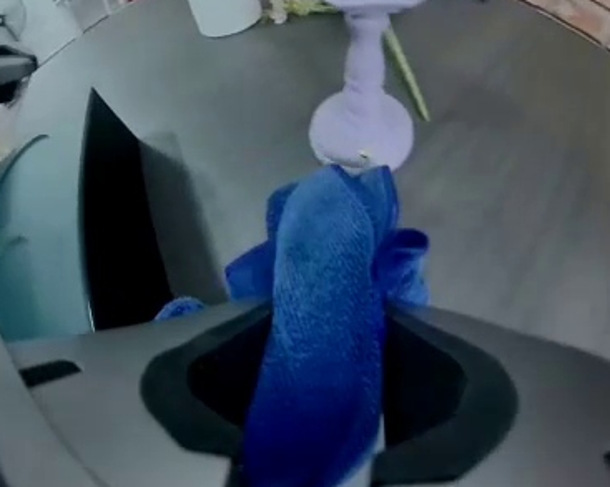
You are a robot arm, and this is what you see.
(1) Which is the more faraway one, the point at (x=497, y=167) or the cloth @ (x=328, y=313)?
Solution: The point at (x=497, y=167)
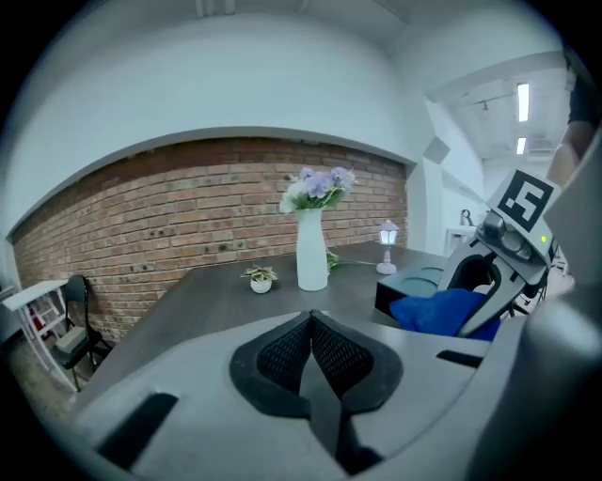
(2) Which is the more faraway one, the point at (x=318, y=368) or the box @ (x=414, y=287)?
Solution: The box @ (x=414, y=287)
